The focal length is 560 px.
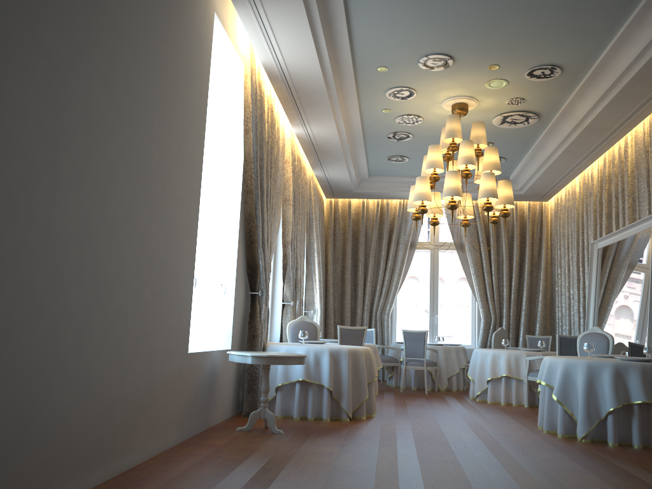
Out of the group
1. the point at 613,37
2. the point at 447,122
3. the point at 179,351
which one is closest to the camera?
the point at 179,351

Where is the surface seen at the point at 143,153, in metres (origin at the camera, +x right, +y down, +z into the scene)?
(-1.31, -0.65, 4.04)

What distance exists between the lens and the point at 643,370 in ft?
18.7

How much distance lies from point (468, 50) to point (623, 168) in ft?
12.4

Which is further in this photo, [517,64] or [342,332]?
[342,332]

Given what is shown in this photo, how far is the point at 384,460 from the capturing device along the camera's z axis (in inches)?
179

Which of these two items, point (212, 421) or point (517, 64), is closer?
point (212, 421)

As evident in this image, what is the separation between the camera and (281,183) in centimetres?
829

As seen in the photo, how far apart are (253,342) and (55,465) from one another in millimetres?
3730

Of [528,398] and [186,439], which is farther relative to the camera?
[528,398]

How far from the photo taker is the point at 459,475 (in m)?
4.16

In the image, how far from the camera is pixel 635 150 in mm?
8253

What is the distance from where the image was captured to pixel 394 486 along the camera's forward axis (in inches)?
149

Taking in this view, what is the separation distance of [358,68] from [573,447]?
4938 millimetres

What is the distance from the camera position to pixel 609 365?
5.81 meters

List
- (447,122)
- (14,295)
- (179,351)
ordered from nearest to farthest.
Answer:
(14,295) < (179,351) < (447,122)

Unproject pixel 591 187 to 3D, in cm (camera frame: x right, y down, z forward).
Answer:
(470, -101, 997)

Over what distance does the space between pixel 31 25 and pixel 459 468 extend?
4087 millimetres

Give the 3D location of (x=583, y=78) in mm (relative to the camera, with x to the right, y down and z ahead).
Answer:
(3273, -2108, 7176)

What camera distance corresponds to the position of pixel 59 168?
304 centimetres

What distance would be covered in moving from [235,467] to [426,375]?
7.03 metres

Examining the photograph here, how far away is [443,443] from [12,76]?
15.2ft

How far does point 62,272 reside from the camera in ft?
10.1
